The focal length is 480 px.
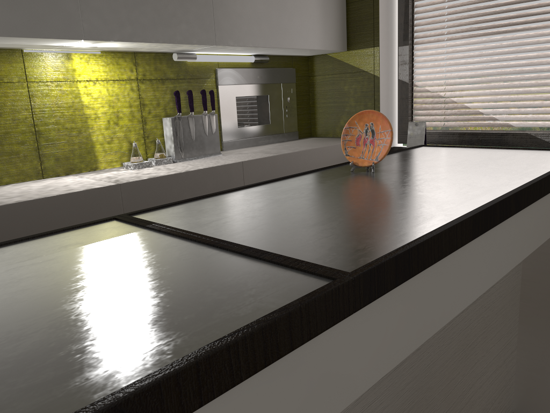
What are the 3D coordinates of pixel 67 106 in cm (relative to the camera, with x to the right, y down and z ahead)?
(-93, -45, 213)

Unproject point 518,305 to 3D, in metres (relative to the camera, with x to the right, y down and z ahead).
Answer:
(0.99, 0.40, 1.93)

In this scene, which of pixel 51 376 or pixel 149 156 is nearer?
pixel 51 376

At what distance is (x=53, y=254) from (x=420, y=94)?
8.49 feet

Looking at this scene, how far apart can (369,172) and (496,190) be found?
43cm

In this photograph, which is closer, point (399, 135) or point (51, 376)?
point (51, 376)

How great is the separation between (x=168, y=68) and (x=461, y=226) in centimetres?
197

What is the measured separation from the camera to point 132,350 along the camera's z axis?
19.8 inches

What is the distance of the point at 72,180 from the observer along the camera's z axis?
6.55 feet

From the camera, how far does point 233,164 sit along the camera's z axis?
7.42 feet

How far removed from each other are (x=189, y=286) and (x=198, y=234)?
247 mm

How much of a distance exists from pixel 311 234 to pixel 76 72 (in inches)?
67.4

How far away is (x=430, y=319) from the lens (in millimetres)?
860

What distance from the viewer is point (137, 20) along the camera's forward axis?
77.4 inches

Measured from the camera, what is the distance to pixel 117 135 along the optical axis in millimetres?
2317

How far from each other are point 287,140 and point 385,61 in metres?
0.78

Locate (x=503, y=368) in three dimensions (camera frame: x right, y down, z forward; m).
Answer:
(0.90, 0.64, 1.88)

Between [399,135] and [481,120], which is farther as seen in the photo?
[399,135]

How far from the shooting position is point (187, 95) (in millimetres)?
2579

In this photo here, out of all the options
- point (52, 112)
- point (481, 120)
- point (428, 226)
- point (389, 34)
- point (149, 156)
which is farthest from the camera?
point (389, 34)

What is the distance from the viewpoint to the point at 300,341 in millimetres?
585

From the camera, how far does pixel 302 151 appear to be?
2.61 meters

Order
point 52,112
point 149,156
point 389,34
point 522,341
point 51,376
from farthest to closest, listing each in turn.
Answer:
point 389,34 > point 149,156 > point 52,112 > point 522,341 > point 51,376
